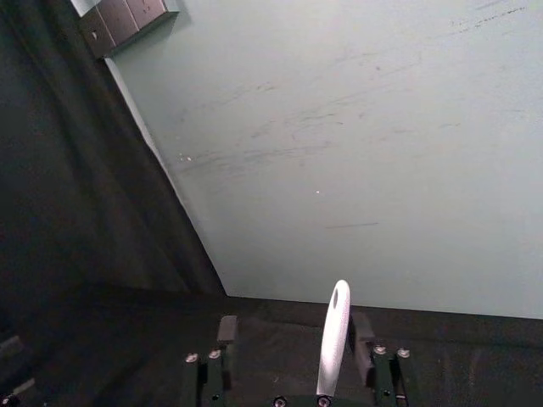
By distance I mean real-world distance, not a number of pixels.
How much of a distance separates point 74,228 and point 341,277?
67.7cm

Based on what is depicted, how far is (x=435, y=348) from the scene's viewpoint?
331 mm

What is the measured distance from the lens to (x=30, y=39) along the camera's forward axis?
740mm

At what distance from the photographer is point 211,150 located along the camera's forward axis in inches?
32.26

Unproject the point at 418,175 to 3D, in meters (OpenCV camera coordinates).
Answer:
(0.274, -0.054, 0.618)

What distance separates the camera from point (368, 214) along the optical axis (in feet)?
2.312

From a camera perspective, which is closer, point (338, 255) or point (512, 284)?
point (512, 284)

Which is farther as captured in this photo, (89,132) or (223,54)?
(89,132)

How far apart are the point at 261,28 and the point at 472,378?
2.023 ft

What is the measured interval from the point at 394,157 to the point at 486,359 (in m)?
0.395

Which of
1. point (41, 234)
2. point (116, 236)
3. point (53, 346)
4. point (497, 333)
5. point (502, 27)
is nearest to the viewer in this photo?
point (497, 333)

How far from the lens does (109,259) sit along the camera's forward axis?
0.887 m

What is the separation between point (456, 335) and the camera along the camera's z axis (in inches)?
13.19

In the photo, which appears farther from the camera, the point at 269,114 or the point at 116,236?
the point at 116,236

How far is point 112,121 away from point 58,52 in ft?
0.606

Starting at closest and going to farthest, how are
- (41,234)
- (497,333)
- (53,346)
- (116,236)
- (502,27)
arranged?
(497,333) → (502,27) → (53,346) → (41,234) → (116,236)

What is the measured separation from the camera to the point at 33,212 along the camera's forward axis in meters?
0.770

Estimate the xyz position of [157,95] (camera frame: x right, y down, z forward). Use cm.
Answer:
(-27.7, -26.7, 81.4)

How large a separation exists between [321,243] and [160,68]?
0.557 metres

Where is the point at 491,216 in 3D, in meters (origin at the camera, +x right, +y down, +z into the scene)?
(0.395, 0.022, 0.592)

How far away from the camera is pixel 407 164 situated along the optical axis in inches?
24.31

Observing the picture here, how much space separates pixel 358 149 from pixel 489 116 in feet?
0.716

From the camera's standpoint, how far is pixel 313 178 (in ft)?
2.376
